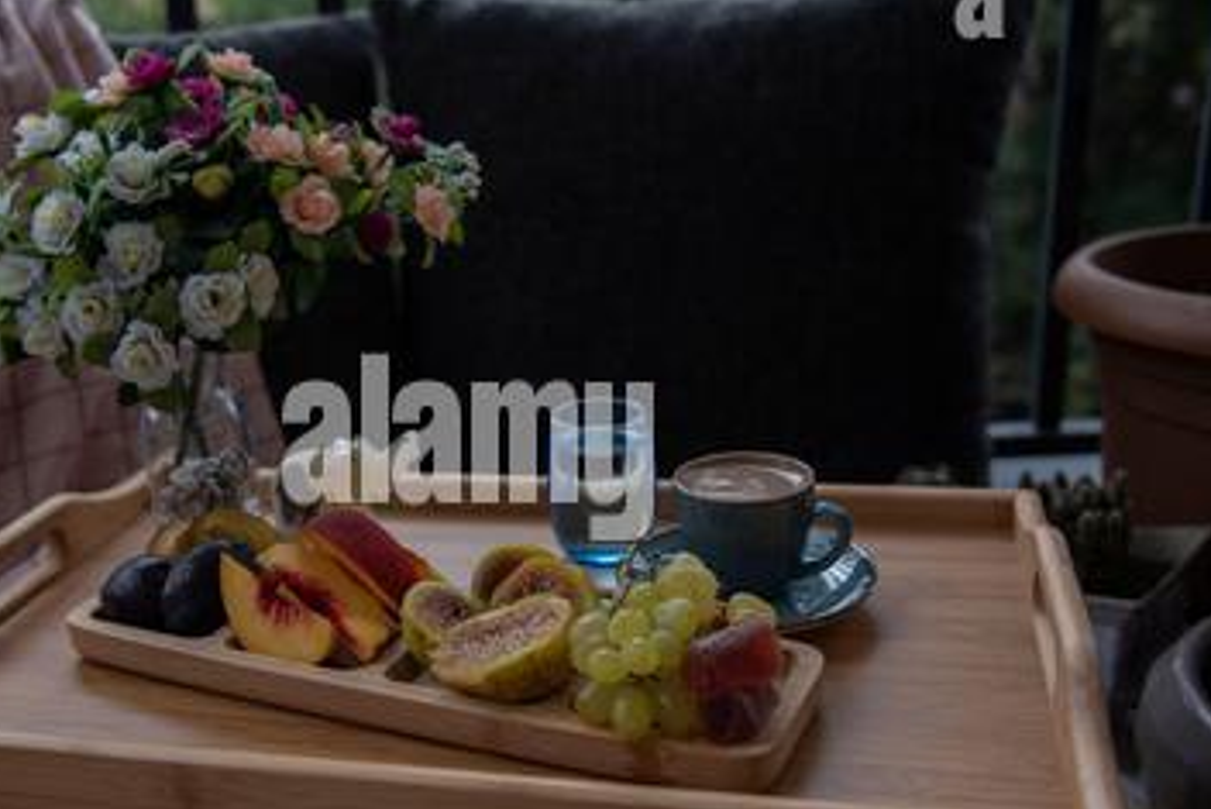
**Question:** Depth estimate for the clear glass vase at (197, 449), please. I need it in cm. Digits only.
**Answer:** 109.3

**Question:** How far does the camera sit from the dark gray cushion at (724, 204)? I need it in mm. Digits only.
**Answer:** 1339

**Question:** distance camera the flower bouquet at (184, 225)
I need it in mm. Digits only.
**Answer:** 1012

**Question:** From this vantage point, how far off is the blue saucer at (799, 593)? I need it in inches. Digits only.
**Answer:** 41.0

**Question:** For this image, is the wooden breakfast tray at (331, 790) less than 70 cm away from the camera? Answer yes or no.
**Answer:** No

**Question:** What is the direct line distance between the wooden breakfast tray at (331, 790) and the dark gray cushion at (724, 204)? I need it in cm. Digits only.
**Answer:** 54.5

